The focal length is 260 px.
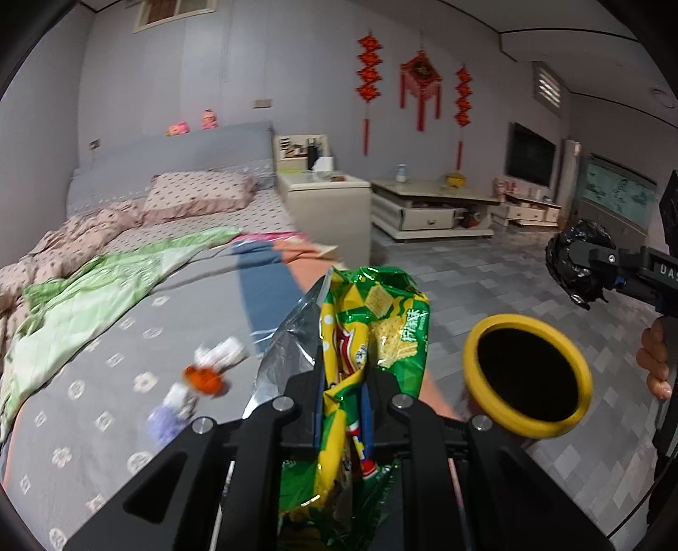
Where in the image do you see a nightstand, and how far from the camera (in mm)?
(322, 191), 1267 mm

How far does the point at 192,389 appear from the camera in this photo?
1.133 feet

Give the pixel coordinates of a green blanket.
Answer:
(93, 293)

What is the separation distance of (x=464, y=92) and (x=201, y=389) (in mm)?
3504

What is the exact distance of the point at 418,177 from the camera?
8.564ft

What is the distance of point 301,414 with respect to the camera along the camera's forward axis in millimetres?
74

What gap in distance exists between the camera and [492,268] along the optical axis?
1.877 meters

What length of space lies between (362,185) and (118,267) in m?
1.215

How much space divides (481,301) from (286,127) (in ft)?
6.877

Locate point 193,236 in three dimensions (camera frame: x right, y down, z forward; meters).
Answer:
(-0.671, -0.243, 1.049)

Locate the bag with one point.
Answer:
(569, 266)

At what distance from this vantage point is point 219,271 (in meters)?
0.661

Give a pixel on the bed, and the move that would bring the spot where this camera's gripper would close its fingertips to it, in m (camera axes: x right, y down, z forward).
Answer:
(127, 339), offset (-0.460, 0.075, 0.290)

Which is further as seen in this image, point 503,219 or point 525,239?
point 503,219

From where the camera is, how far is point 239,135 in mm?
1701

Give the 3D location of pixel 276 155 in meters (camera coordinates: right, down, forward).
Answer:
(-0.508, -1.075, 1.867)

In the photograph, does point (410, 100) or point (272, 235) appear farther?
point (410, 100)

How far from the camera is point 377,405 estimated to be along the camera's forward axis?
77mm

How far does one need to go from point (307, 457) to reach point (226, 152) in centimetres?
212.5

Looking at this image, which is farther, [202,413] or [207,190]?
[207,190]

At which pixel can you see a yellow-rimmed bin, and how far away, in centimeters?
(530,377), 43.3 centimeters

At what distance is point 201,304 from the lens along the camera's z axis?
1.765 ft
